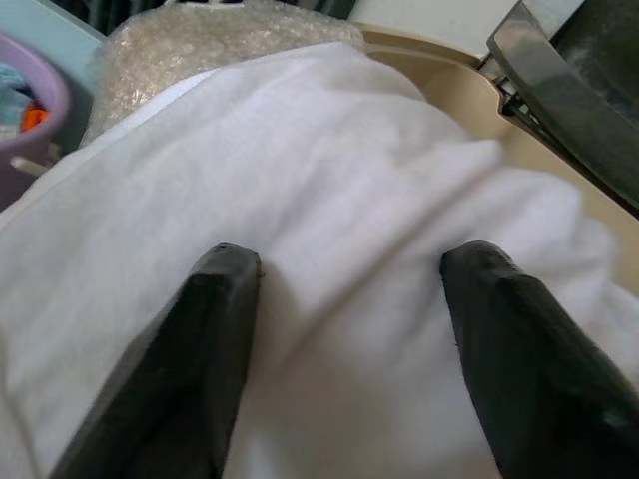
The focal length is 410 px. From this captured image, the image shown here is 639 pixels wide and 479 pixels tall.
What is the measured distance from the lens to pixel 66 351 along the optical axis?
0.092 meters

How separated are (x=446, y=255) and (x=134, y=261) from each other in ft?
0.256

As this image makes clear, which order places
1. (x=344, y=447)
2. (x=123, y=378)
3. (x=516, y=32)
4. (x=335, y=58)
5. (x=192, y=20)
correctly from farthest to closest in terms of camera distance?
(x=516, y=32)
(x=192, y=20)
(x=335, y=58)
(x=344, y=447)
(x=123, y=378)

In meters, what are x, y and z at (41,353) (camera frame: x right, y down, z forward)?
(-0.063, 0.027, 0.092)

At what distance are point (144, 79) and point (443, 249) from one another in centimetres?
17.3

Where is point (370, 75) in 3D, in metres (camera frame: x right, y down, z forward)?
(0.020, -0.060, 0.153)

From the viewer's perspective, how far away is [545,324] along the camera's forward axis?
0.065 m

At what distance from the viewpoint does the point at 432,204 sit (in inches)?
4.18

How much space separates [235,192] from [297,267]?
0.094 ft

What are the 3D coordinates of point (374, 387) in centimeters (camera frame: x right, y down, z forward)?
(1.3, 3.5, 9.3)

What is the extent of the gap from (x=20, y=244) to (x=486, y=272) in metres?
0.114

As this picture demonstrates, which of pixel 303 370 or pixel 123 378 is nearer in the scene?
pixel 123 378

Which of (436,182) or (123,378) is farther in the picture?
(436,182)

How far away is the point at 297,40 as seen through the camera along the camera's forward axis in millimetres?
214

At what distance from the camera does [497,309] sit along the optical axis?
7.4cm

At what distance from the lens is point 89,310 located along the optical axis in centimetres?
9.6

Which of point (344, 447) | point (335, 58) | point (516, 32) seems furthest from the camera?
point (516, 32)

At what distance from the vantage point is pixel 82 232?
107 millimetres

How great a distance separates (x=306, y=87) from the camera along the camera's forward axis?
13.0 centimetres

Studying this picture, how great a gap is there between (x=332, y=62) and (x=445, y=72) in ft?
0.969

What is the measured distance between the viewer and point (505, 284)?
74mm

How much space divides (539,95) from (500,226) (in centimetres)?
37.1
